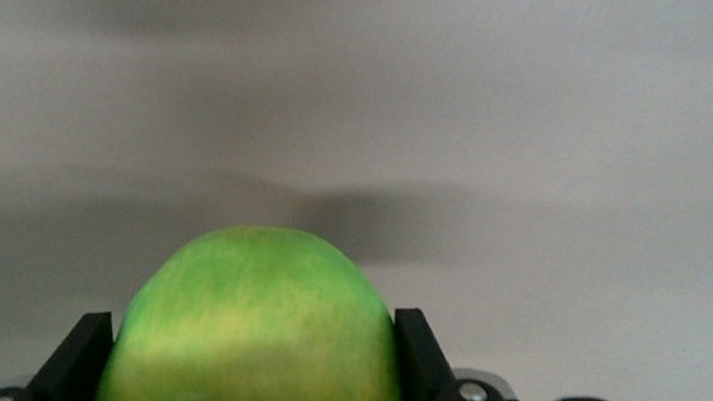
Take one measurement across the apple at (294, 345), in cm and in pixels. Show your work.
Real size ~ 6.8 cm
Endpoints: (114, 345), (393, 345)
Apparent size = 393 - 114 = 279 px
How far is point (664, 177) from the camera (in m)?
0.192
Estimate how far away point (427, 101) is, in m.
0.182
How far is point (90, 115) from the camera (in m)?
0.188
